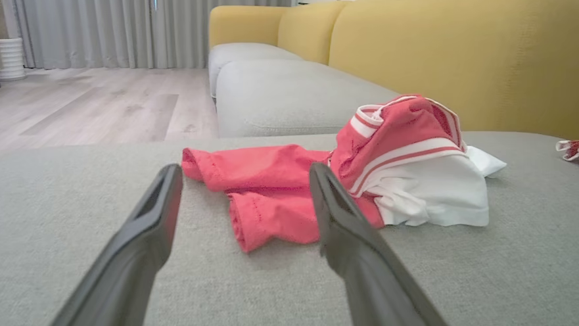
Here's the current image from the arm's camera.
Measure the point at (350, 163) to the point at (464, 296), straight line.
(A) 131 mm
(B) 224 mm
(A)
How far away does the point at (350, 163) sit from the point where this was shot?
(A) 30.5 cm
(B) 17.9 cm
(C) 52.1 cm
(A)
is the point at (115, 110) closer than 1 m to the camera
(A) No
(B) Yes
(A)
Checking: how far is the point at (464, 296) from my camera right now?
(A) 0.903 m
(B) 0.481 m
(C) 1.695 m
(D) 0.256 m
(D)
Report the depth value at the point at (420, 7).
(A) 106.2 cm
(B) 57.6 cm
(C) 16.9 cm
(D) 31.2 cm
(A)
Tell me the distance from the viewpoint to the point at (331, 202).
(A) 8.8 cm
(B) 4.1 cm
(A)
